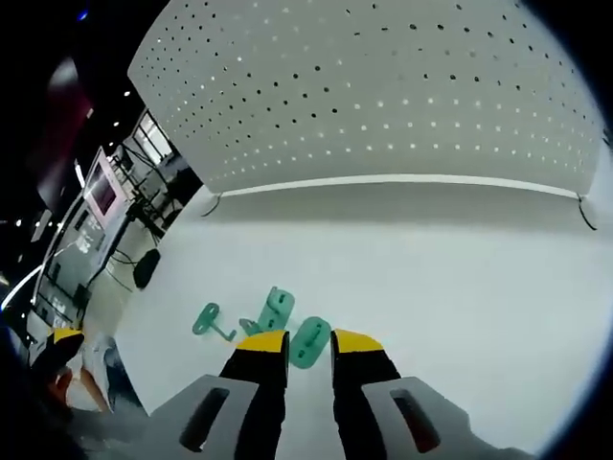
**Can you estimate how far the surface at <343, 140> is from the surface at <283, 178> (cm)? Number only.**
12.0

**If I'm looking through this camera, how far away is the surface at <390, 227> (cm)? Number only.**
19.1

**Can you tell how far the surface at <220, 341> is from the camera (cm)? Number only.**
18.1

**Which is nearer to us in this shot, the surface at <175, 374> or the surface at <283, 178>?**
surface at <175, 374>

